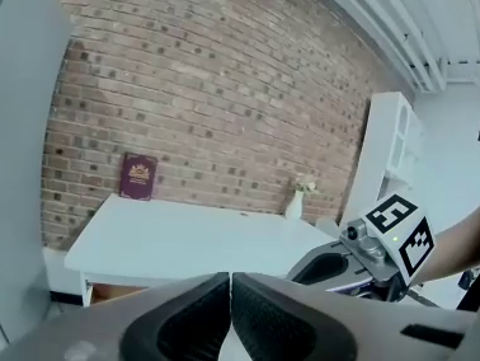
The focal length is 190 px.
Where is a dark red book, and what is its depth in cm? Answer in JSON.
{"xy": [139, 170], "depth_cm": 87.2}
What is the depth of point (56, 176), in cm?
76.4
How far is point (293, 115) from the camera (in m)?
1.171
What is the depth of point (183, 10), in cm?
79.4
